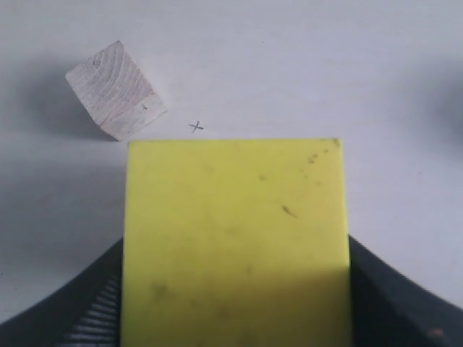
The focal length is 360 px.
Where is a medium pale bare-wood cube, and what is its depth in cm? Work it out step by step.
Pixel: (119, 99)
Edges: (91, 57), (140, 128)
Size in the image = √((140 - 91)² + (128 - 57)²) = 86 px
Real size ≈ 5.3 cm
Depth = focal length · real size / size in the image = 360 · 5.3 / 86 = 22.2 cm
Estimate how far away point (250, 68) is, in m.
0.252
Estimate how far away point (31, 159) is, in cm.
24.3
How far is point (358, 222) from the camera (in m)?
0.235
